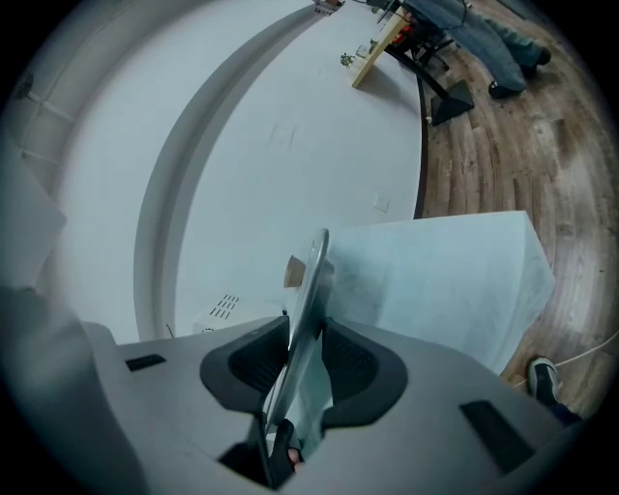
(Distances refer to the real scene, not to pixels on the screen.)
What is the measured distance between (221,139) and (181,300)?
0.83 m

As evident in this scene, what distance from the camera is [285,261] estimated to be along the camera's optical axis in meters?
0.68

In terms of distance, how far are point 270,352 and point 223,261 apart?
664 millimetres

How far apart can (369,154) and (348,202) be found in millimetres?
331

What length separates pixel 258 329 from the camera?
74 millimetres

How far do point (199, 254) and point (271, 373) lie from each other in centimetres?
71.5

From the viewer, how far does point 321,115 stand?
63.7 cm

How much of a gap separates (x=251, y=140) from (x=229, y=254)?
55.4 centimetres

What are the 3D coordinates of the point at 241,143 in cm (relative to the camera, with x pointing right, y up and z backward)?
(-32.6, 48.2, -57.5)

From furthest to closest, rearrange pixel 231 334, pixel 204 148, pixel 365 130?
1. pixel 365 130
2. pixel 204 148
3. pixel 231 334

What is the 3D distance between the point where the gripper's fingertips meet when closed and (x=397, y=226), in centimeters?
14.6

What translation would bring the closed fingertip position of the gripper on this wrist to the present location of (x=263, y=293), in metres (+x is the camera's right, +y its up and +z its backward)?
(-0.219, -0.185, -0.569)

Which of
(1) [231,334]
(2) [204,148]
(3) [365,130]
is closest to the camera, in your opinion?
(1) [231,334]

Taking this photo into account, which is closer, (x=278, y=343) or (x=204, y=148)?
(x=278, y=343)

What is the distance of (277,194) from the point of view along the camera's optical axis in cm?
64.1

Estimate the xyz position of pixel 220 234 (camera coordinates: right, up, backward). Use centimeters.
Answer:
(-41.0, 4.7, -60.4)

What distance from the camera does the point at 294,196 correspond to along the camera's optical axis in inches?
25.97

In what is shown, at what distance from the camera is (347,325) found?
84 millimetres

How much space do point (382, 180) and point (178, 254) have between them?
1154mm

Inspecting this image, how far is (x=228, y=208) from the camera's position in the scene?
601mm

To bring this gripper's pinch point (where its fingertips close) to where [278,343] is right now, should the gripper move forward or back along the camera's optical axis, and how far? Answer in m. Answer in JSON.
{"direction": "back", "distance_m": 0.025}

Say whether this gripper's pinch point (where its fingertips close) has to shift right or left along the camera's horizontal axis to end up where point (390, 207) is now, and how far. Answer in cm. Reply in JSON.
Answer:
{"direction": "right", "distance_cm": 48.2}

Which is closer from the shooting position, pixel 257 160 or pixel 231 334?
pixel 231 334

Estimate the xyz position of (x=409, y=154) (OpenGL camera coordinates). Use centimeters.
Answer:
(67.9, 61.8, -78.6)

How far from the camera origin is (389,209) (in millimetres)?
785

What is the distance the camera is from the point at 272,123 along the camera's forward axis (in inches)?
23.30

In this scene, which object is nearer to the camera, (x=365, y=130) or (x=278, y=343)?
(x=278, y=343)
